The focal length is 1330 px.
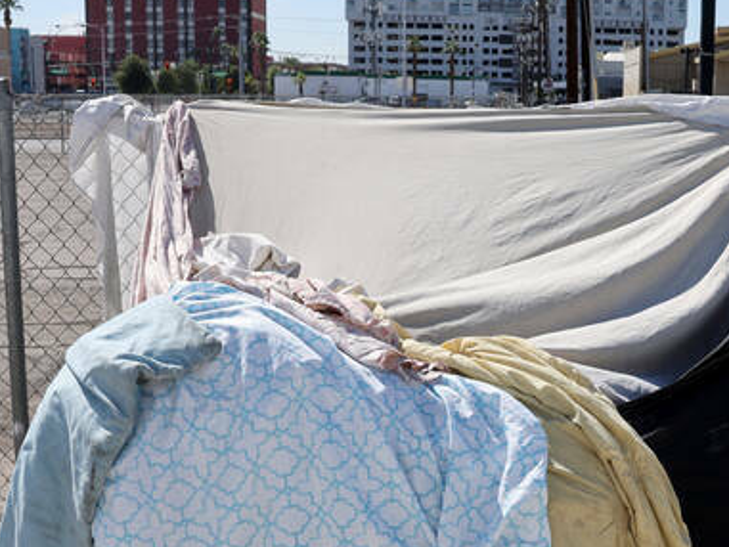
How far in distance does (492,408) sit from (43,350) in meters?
7.31

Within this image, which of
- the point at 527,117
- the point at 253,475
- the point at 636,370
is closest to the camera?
the point at 253,475

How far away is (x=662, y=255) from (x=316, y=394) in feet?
4.44

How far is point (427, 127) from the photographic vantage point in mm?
4788

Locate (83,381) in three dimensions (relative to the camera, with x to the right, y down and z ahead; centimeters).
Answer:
(-61, 24, 304)

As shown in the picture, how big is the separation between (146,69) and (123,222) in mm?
75713

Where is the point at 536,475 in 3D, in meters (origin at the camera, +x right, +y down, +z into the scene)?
(0.39, 0.45, 2.96)

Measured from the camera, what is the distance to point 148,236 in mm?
5035

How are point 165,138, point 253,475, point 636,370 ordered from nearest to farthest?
point 253,475 < point 636,370 < point 165,138

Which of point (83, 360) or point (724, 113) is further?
point (724, 113)

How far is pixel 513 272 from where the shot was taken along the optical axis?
13.6 feet

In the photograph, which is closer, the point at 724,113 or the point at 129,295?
the point at 724,113

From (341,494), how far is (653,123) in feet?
6.06

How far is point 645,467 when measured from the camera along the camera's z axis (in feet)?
10.4

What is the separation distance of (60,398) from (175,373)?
27 centimetres

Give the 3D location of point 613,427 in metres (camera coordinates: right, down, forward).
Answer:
(0.61, 0.38, 3.22)

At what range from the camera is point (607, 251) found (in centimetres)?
402

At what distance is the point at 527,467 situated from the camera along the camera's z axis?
299cm

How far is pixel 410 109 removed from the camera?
16.1 ft

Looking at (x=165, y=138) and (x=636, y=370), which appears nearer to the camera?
(x=636, y=370)

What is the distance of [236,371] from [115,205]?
8.38ft

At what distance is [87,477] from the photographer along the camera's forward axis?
2.95 metres

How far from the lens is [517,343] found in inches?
139
